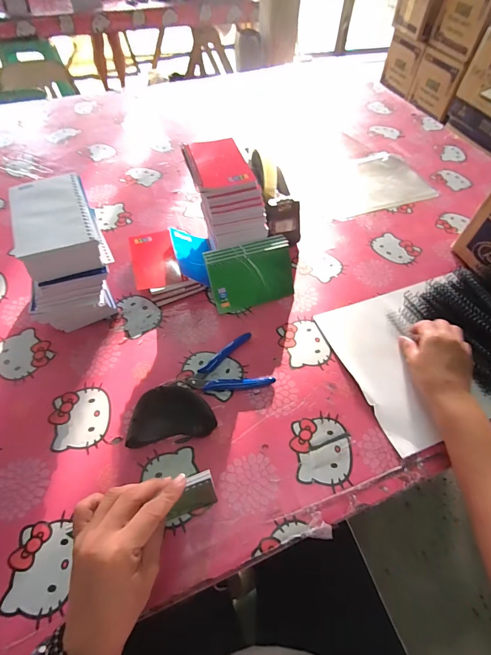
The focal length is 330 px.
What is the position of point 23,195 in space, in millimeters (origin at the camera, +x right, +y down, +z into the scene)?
(-266, -158, 390)

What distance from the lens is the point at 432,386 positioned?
1.303ft

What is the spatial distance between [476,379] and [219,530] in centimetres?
38.5

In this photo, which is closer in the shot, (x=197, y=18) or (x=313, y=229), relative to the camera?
(x=313, y=229)

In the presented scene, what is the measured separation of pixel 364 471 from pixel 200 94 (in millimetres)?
1112

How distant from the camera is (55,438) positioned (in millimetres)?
403

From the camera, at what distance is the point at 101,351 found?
0.472 m

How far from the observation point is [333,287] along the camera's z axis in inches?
21.49

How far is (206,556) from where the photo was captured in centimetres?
34.4

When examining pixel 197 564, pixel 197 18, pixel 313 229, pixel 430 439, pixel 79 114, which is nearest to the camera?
pixel 197 564

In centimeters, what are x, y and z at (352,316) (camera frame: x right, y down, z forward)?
(16.7, -1.7, 51.1)

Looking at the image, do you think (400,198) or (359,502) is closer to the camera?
(359,502)

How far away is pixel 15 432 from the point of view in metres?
0.404

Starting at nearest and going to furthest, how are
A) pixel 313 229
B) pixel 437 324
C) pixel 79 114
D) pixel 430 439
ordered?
pixel 430 439 → pixel 437 324 → pixel 313 229 → pixel 79 114

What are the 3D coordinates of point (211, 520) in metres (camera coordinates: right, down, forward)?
(-0.037, 0.213, 0.361)

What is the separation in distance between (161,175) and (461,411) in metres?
0.706

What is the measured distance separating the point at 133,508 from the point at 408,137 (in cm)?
98.6

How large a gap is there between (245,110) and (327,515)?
1009 millimetres

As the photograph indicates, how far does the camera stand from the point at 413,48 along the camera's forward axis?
1764mm

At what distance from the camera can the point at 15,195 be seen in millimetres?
392

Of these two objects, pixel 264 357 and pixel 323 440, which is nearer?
pixel 323 440

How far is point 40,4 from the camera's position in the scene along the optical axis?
4.917 ft

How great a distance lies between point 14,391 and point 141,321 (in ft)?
0.616
